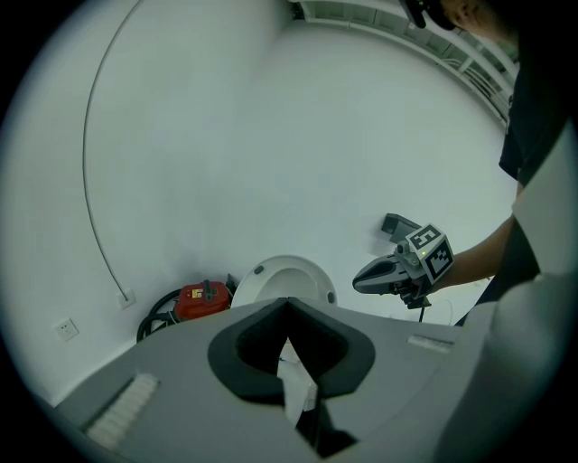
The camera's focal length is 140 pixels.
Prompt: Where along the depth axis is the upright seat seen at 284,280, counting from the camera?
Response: 46.8 centimeters

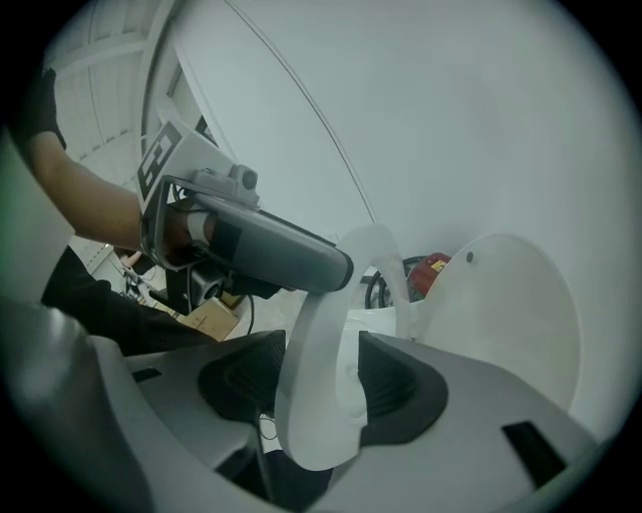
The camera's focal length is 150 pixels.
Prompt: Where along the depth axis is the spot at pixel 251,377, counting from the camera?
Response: 6.2 centimeters

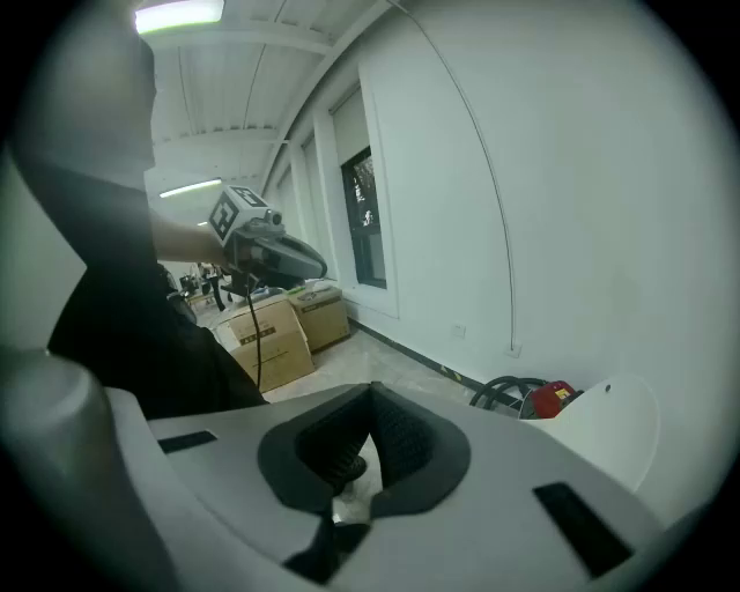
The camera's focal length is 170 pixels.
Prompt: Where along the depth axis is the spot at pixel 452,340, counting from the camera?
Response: 107.1 centimeters

